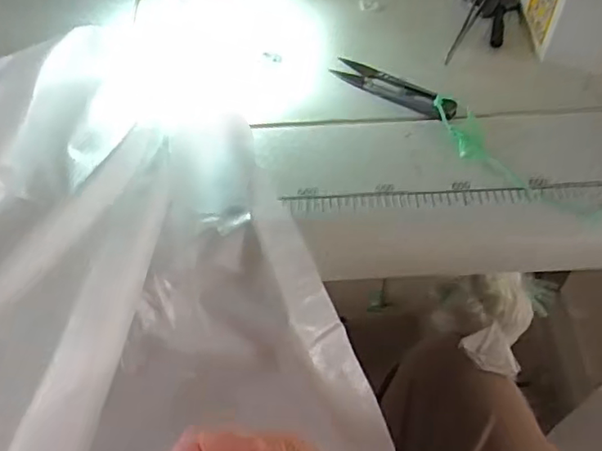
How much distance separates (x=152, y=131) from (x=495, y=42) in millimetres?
267

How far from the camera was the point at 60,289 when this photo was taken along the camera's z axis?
12.12 inches

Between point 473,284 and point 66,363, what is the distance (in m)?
0.371

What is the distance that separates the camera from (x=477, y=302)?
1.704ft

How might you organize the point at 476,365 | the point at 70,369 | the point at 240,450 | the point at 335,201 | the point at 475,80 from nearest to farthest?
1. the point at 240,450
2. the point at 70,369
3. the point at 335,201
4. the point at 475,80
5. the point at 476,365

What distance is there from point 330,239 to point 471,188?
9.7 cm

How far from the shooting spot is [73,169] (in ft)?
1.203

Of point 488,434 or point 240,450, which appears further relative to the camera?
point 488,434

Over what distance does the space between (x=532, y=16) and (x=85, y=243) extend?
36.6 centimetres

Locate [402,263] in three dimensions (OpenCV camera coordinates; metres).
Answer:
(0.064, 0.024, 0.374)

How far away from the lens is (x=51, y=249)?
1.039ft

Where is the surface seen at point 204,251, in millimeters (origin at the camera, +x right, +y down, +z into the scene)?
(-58, 16, 359)

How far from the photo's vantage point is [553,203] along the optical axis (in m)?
0.369

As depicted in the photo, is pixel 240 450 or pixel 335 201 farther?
pixel 335 201

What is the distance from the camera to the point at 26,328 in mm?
295

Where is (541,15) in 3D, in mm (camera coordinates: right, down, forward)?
(180, -158, 443)

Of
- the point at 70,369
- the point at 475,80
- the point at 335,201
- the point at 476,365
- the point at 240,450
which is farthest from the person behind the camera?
the point at 476,365

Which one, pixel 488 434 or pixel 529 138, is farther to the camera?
pixel 488 434

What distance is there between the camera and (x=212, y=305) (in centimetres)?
36.5

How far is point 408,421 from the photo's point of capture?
515 mm

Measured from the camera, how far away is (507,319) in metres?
0.517

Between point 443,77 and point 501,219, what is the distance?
12.2cm

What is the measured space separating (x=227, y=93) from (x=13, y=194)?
0.161m
